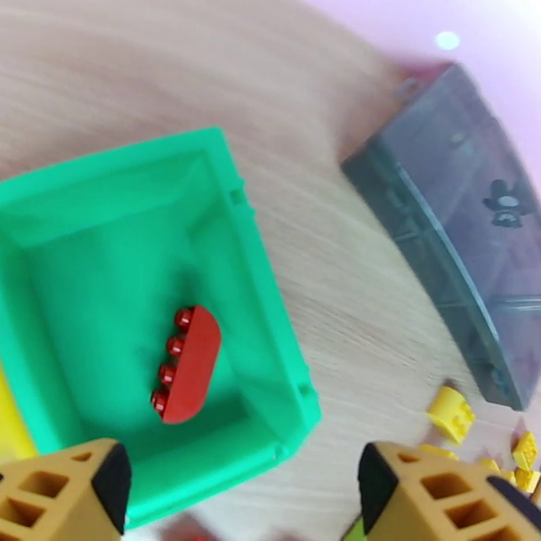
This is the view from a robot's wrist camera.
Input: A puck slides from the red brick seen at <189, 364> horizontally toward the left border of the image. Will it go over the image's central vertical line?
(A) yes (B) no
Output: (B) no
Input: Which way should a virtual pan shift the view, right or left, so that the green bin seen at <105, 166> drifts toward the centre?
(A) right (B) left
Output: (B) left
